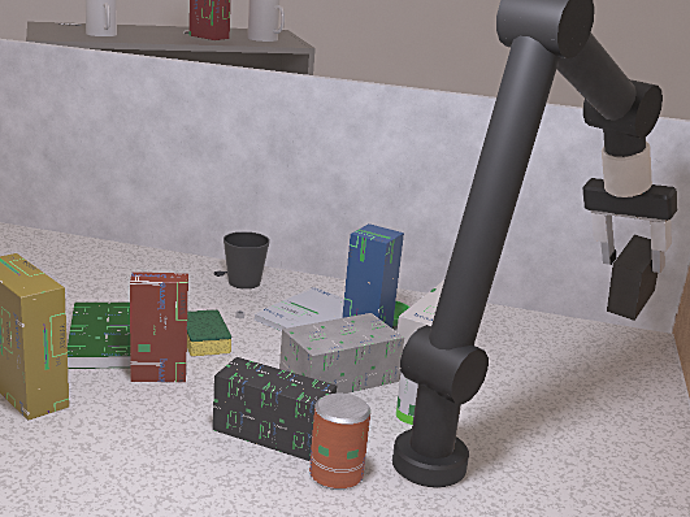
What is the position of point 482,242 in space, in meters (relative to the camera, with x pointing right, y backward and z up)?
(0.172, -1.169, 0.020)

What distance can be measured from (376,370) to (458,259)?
35.5cm

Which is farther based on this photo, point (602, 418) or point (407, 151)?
point (407, 151)

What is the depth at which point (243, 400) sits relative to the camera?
128.7 cm

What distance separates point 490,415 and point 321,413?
0.360m

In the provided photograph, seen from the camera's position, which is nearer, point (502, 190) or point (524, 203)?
point (502, 190)

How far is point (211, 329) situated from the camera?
1554mm

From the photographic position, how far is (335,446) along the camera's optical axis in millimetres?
1193

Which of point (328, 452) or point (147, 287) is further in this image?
point (147, 287)

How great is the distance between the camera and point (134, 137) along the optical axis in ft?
6.652

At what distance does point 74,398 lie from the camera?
1.373m

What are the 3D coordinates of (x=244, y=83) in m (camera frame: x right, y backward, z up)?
(-0.209, -1.933, 0.364)

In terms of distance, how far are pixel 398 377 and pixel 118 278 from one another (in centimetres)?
62.4

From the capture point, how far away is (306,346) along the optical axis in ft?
4.669

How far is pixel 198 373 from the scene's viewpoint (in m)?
1.478

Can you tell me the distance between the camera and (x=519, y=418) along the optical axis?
1.439 m

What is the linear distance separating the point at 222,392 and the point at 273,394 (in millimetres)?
82

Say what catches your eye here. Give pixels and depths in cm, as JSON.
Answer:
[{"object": "sponge", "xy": [207, 333], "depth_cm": 154.0}, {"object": "box", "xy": [22, 334], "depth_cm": 125.2}, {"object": "cup", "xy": [246, 259], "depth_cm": 177.0}]
